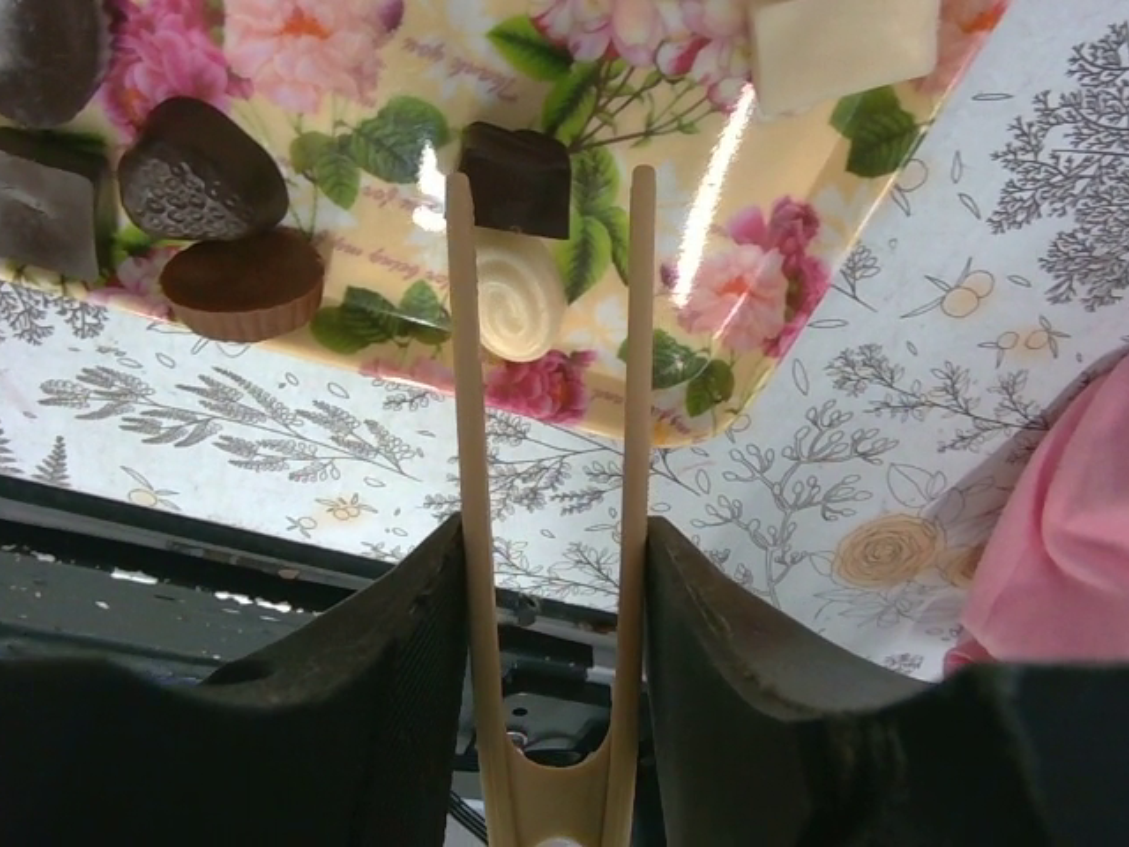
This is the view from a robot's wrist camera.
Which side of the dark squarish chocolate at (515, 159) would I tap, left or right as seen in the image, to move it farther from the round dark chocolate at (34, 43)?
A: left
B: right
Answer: A
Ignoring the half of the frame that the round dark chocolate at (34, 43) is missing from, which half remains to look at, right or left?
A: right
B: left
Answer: B
